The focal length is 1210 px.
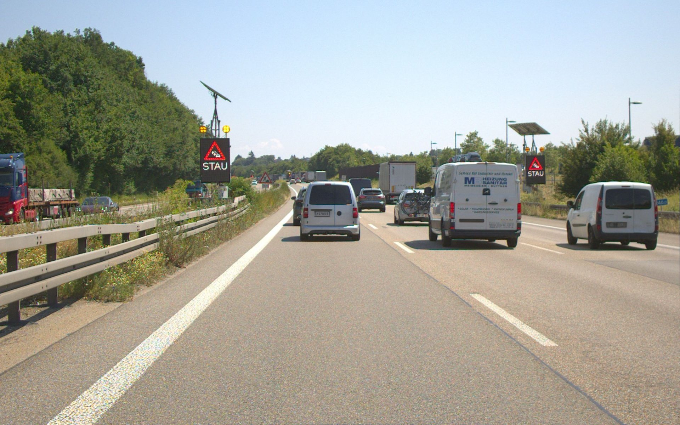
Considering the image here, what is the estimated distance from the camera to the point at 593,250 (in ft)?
98.4

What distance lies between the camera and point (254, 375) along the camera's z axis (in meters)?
9.94

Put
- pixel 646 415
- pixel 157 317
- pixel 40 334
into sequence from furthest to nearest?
pixel 157 317 > pixel 40 334 > pixel 646 415

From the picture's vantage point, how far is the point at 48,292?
1332cm

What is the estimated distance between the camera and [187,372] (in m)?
10.2

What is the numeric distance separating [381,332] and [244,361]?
7.82 ft

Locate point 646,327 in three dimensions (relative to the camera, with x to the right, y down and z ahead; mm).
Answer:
(3478, 1331, 13650)

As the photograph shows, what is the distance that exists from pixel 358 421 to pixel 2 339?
18.3 ft

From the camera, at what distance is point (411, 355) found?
11175mm

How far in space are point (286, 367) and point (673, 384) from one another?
3215 mm

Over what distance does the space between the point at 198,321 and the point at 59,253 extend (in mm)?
2506

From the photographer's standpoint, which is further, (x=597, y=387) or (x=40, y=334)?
(x=40, y=334)

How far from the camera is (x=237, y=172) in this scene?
56288 millimetres

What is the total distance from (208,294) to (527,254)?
506 inches

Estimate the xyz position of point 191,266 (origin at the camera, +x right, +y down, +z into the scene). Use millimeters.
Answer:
(-2795, 1110, 23145)

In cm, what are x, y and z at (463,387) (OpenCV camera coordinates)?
(97, 138, 937)

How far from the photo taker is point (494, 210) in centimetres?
3088

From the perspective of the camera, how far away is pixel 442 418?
26.7ft

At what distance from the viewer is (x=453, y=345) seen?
467 inches

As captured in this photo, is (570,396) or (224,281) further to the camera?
(224,281)

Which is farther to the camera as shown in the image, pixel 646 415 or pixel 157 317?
pixel 157 317

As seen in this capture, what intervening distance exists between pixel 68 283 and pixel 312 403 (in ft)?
20.9

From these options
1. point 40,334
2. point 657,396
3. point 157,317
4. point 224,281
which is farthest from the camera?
point 224,281
